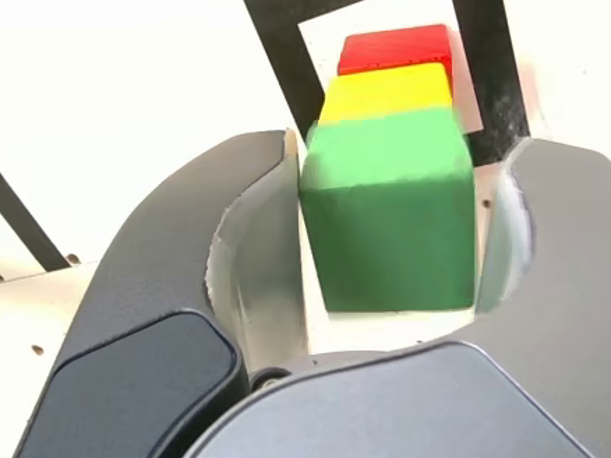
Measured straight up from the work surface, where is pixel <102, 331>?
18.1 centimeters
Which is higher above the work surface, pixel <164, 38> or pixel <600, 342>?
Pixel <600, 342>
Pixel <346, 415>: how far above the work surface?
19.2 centimeters
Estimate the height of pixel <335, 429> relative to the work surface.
19.4 centimeters
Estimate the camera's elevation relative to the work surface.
22.7 centimeters
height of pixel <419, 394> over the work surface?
18.9 centimeters
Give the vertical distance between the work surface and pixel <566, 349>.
18.2 centimeters
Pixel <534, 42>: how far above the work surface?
0.0 centimeters
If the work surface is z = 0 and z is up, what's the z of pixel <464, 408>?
19.0 centimeters
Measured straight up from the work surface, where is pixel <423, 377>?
18.7 centimeters
